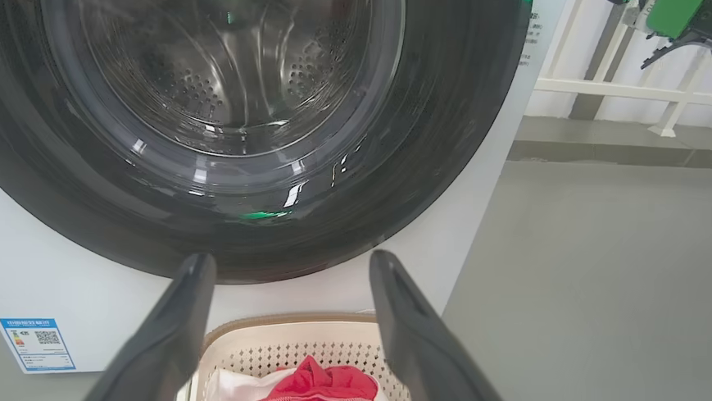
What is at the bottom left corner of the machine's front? It is a blue and white label with a QR code on it.
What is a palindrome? A palindrome is a word or phrase that reads the same forwards and backwards.
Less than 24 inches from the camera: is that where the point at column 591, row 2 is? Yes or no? no
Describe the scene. A white front-loading machine with a large dark round door stands on a grey floor, with a basket holding red and white cloth in front of it. Two dark gripper fingers reach in from the bottom of the view. A white railing and part of a green object are visible at the upper right.
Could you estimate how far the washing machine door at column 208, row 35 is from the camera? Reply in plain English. From the viewpoint of this photo, the washing machine door at column 208, row 35 is 13.7 inches away.
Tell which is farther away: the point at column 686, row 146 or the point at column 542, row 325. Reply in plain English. Between the point at column 686, row 146 and the point at column 542, row 325, the one lying at greater depth is the point at column 686, row 146.
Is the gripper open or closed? Open
